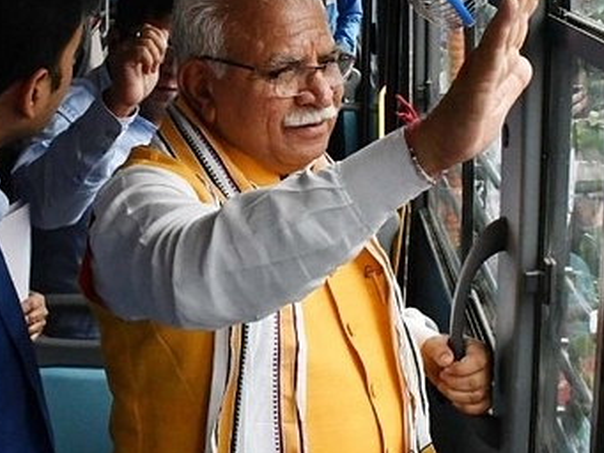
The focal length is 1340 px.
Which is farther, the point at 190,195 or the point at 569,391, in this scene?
the point at 569,391

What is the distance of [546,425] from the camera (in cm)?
247

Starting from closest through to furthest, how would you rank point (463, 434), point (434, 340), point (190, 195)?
point (190, 195) < point (434, 340) < point (463, 434)

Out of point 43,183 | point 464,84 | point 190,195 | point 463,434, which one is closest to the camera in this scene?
point 464,84

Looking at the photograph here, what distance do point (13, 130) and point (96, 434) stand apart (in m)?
0.98

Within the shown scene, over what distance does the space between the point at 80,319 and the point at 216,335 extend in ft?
4.47

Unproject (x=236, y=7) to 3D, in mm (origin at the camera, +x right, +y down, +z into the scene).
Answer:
(-80, -267, 1645)

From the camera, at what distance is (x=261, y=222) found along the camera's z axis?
133cm

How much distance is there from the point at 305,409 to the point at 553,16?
2.82ft

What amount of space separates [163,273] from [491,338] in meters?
1.76

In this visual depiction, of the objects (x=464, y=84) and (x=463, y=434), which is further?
(x=463, y=434)

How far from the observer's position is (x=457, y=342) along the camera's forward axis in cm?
227

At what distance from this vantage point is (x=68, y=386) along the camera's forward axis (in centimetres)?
245

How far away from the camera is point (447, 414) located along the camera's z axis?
3.62 metres

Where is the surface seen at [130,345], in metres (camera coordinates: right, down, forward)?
(-0.22, 0.15, 1.71)

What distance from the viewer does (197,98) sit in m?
1.70

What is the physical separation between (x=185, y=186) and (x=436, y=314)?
2.75 m

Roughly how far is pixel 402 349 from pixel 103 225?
0.51 m

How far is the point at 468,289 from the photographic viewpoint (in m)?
2.43

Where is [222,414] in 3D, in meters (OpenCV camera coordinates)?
(-0.10, 0.23, 1.65)

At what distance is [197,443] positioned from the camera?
1.70 meters

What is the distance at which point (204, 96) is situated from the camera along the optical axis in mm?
1688

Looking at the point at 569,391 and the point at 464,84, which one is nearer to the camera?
the point at 464,84
